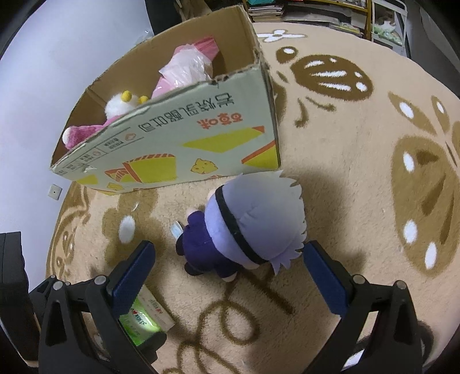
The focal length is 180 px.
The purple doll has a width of 2.5 in.
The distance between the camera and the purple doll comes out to 4.2 in.
